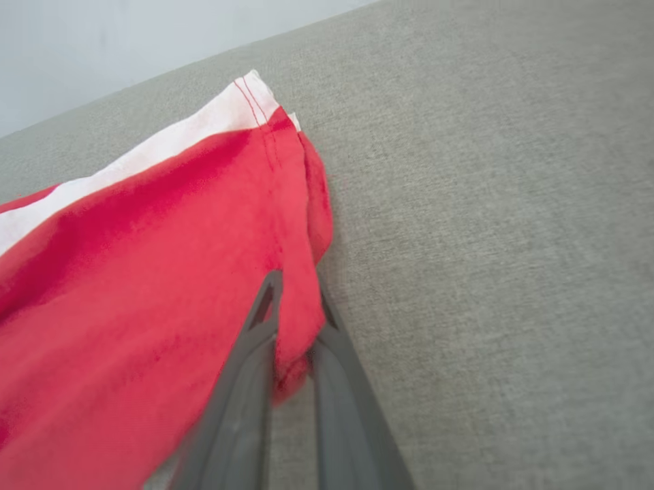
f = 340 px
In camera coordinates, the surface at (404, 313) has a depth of 4.8 in.
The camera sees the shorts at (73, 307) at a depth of 5.5 in.
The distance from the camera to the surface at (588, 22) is 8.0 in.
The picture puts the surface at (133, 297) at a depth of 5.4 in.
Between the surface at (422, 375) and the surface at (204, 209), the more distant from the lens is the surface at (204, 209).
